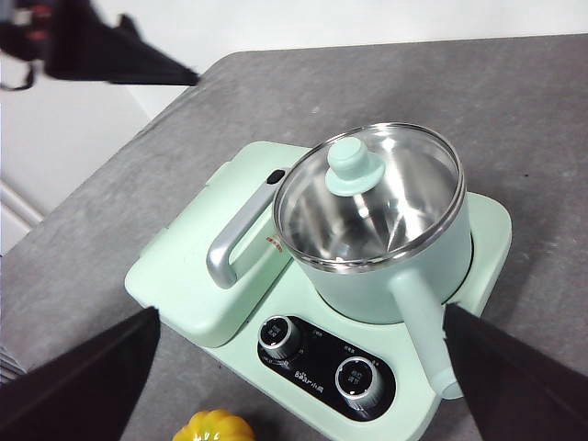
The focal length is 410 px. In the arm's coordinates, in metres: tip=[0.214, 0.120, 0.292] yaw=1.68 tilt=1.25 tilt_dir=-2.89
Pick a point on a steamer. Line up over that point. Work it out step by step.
Steamer: pixel (386, 286)
Going straight down, the gripper lands: below the image
Gap right in the image ~ 0.006 m
Gap up in the image ~ 0.125 m
Image right, in the arm's axes = (cos(yaw), sin(yaw)) = (cos(1.68), sin(1.68)) = (-0.109, 0.994)
Image up, in the arm's axes = (-sin(yaw), cos(yaw)) = (-0.994, -0.109)
Move = gap right * image right + gap up * image up = 0.006 * (-0.109, 0.994) + 0.125 * (-0.994, -0.109) = (-0.125, -0.008) m
New position = tip + move = (0.214, 0.120) + (-0.125, -0.008) = (0.089, 0.112) m
Length of the move = sqrt((-0.125)**2 + (-0.008)**2) = 0.125 m
Already lined up (within 0.02 m)? 0.125 >= 0.02, so no
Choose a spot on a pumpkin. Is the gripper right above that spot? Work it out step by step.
Pumpkin: pixel (213, 427)
Going straight down, the gripper lands: below the image
Gap right in the image ~ -0.173 m
Gap up in the image ~ 0.078 m
Image right, in the arm's axes = (cos(yaw), sin(yaw)) = (cos(1.68), sin(1.68)) = (-0.109, 0.994)
Image up, in the arm's axes = (-sin(yaw), cos(yaw)) = (-0.994, -0.109)
Move = gap right * image right + gap up * image up = -0.173 * (-0.109, 0.994) + 0.078 * (-0.994, -0.109) = (-0.059, -0.180) m
New position = tip + move = (0.214, 0.120) + (-0.059, -0.180) = (0.155, -0.060) m
Length of the move = sqrt((-0.059)**2 + (-0.180)**2) = 0.189 m
Lined up (within 0.02 m)? 0.189 >= 0.02, so no
